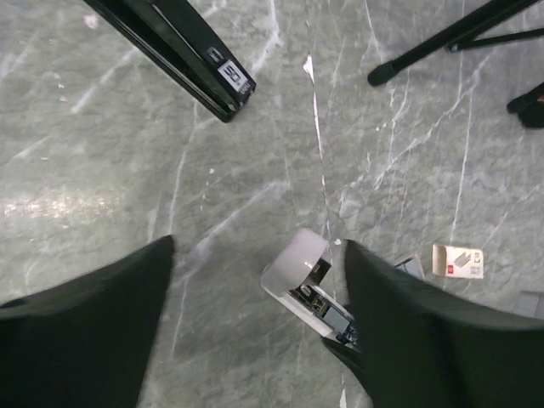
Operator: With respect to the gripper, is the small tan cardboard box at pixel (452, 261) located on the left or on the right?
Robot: To center on the small tan cardboard box at pixel (452, 261), the arm must translate right.
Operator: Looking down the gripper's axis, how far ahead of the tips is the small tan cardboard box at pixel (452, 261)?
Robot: In the pointing direction, the distance still to close between the jaws and the small tan cardboard box at pixel (452, 261) is 0.089 m.
